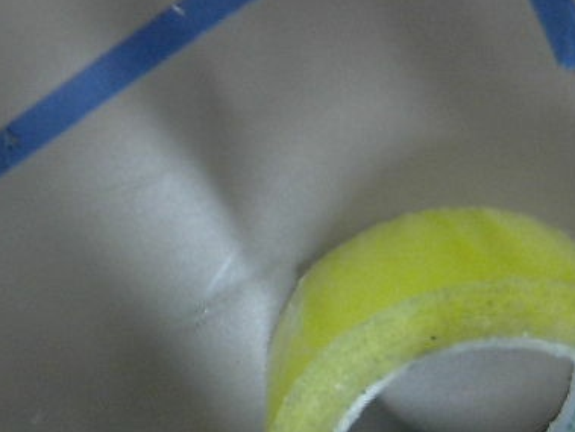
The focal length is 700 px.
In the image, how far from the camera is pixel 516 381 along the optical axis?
21.5 cm

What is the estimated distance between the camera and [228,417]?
0.22m

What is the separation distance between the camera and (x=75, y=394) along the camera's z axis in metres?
0.22

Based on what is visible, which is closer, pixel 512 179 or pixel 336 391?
pixel 336 391

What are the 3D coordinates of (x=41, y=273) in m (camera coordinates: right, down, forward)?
(-0.072, 0.017, 0.202)

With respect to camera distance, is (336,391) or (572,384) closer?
(336,391)

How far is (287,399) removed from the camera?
0.526 feet

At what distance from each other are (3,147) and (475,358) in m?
0.15

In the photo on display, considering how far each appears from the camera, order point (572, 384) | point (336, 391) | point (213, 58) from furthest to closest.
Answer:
point (572, 384)
point (213, 58)
point (336, 391)

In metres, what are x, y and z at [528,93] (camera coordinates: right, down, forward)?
(0.062, -0.031, 0.185)

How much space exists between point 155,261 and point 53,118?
4.8cm

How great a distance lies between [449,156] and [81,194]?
101mm

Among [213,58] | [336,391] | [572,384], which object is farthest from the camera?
[572,384]

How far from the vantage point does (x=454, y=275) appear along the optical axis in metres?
0.16

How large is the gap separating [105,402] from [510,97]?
5.85 inches

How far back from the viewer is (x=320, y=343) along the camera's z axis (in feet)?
0.52

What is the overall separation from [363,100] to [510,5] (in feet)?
0.14

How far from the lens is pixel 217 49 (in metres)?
0.18

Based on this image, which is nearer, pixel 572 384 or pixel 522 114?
pixel 522 114

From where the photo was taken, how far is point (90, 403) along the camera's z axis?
0.713 ft

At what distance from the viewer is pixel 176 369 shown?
0.21 metres

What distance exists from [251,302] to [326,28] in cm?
8.0

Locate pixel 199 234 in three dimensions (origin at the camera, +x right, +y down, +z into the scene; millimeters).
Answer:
(-25, 5, 198)
